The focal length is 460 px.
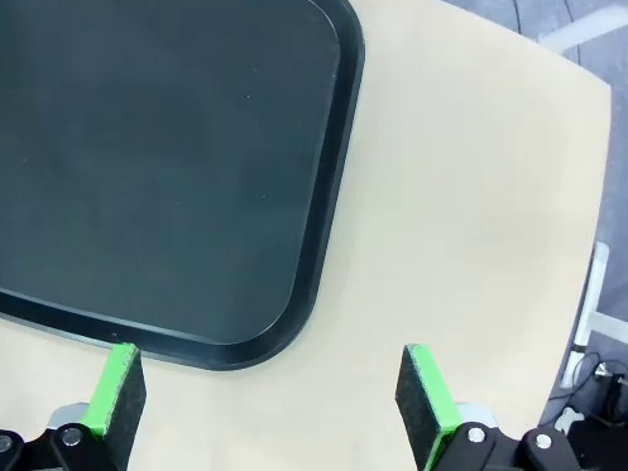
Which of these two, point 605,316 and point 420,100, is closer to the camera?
point 420,100

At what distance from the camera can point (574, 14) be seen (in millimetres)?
1243

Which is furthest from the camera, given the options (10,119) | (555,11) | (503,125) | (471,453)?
(555,11)

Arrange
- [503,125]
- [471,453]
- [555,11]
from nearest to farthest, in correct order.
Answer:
[471,453] → [503,125] → [555,11]

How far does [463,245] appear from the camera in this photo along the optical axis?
1.043 feet

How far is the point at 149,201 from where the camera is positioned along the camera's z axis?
276 mm

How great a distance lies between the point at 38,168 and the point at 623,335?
1.478 metres

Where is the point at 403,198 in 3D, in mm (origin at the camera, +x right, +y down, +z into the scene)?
(61, -25, 308)

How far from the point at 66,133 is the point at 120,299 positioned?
0.116 m

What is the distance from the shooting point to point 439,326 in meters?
0.320

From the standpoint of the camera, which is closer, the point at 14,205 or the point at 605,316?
the point at 14,205

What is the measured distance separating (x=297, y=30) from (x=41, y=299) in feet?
0.824

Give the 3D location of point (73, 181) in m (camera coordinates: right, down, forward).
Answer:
(-0.155, -0.035, 0.267)

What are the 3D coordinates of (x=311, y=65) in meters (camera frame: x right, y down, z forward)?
(-0.001, -0.112, 0.286)

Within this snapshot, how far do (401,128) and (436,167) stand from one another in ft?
0.122

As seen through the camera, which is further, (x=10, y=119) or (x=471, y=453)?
(x=10, y=119)

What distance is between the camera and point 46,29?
253mm

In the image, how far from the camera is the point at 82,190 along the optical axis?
268mm

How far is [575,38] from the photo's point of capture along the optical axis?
0.697 m

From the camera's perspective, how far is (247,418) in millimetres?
303

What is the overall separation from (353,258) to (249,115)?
0.116 metres

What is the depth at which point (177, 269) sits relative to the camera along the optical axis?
28.2 cm

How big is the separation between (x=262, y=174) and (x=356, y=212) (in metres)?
0.068
